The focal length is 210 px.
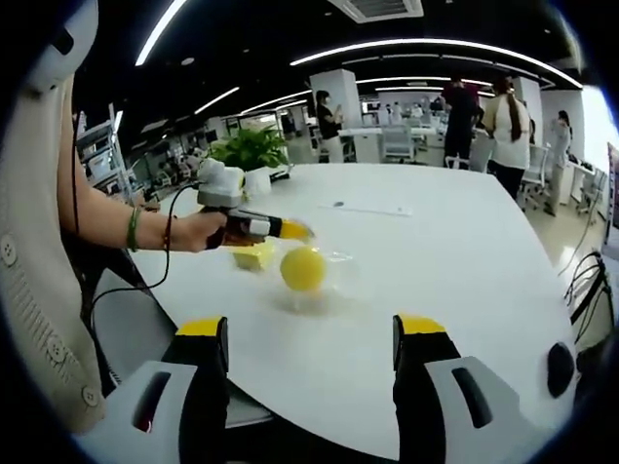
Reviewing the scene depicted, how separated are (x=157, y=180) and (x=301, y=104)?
4.558m

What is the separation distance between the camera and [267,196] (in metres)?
0.917

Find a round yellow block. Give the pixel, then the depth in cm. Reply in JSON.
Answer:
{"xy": [303, 268], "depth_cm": 33.1}

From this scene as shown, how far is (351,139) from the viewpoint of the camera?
3.193m

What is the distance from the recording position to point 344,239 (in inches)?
20.26

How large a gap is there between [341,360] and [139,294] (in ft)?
1.588

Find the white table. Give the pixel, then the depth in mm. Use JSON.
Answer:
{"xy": [465, 261], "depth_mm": 347}

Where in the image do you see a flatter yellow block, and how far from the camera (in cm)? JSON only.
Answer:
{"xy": [252, 256], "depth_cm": 45.8}

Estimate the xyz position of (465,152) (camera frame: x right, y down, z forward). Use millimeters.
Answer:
(2097, -1058, 2025)

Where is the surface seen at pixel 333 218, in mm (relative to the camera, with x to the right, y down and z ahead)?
(74, -40, 621)

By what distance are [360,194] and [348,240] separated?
0.300 meters

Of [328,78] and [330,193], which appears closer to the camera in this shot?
[330,193]

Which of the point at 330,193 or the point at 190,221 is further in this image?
the point at 330,193

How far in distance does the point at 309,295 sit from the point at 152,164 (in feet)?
20.329

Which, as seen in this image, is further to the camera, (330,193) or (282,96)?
(282,96)

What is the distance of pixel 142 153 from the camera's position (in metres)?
3.989

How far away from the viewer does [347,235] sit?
20.85 inches

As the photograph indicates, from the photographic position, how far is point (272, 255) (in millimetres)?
505

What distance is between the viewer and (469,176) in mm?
750

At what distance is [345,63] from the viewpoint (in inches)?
156.97
